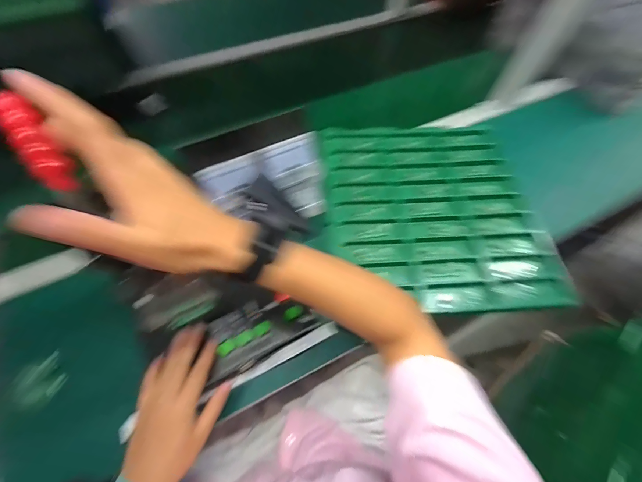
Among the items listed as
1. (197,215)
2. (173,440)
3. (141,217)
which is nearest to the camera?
(141,217)

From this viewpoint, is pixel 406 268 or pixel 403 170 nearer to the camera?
pixel 406 268

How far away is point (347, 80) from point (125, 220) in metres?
1.176

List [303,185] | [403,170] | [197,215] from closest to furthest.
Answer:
[197,215], [303,185], [403,170]

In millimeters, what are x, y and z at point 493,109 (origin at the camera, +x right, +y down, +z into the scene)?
(405, -310, 679)

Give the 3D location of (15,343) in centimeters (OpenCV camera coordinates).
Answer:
(-42.1, 14.1, 39.8)

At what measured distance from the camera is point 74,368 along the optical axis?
0.403 meters

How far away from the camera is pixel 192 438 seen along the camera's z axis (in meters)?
0.307

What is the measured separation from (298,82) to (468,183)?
843 millimetres

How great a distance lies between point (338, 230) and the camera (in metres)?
0.499

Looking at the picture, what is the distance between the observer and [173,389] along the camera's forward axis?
314 millimetres

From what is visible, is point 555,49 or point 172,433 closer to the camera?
point 172,433

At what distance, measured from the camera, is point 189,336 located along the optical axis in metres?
0.348

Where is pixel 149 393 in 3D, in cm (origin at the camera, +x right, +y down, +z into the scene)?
(-19.1, 17.0, 32.2)

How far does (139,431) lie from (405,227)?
0.458 m

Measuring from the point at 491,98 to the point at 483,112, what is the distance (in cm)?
4.5

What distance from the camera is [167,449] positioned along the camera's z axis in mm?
293

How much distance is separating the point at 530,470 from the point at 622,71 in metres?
0.911

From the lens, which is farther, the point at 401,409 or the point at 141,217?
the point at 401,409

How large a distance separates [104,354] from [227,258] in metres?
0.355

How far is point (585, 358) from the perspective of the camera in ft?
2.048

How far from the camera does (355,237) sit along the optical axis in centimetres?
49.8

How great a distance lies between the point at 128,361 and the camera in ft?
1.463
